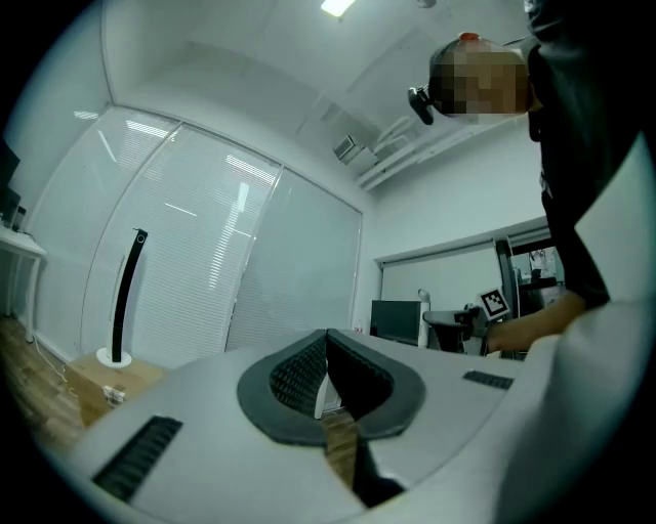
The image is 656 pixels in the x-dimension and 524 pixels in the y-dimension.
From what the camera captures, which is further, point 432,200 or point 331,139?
point 331,139

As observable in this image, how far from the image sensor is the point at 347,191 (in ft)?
6.274

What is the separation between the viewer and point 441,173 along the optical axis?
141.2 centimetres

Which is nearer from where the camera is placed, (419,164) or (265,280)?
(265,280)

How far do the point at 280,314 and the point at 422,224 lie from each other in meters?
1.672

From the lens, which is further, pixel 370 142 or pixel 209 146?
pixel 370 142

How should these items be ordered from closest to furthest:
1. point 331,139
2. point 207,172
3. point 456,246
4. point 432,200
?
point 207,172 < point 456,246 < point 432,200 < point 331,139

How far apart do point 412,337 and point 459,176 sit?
1.681m

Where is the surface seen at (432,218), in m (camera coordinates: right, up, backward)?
(1.118, 0.430, -1.411)

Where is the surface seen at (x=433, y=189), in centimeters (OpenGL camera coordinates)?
(122.9, 79.7, -147.3)

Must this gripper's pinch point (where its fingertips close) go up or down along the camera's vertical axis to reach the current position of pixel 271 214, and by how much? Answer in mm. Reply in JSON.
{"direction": "up", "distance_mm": 450}

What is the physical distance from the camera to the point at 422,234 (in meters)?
1.460

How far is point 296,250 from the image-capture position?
1381 millimetres

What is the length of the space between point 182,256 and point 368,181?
2285 millimetres

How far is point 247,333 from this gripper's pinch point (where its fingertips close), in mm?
1204

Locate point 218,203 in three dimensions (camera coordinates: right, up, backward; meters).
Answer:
(-0.847, 0.446, -1.045)

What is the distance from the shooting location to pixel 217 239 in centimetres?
101.3

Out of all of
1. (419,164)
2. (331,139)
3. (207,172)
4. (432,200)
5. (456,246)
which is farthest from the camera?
(331,139)

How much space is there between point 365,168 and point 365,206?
0.568 metres

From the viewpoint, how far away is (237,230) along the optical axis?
110.7cm

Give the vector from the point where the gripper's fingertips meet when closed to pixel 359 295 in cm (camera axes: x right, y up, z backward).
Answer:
(37.1, -35.5, -158.4)

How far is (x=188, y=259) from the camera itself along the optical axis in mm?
871

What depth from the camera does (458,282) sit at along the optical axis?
1.150m

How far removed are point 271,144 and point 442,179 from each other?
1925 mm

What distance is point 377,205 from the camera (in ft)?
7.185

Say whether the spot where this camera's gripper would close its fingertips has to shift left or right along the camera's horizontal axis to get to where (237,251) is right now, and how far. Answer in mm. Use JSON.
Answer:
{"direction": "left", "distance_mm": 684}

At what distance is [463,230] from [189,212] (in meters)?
2.270
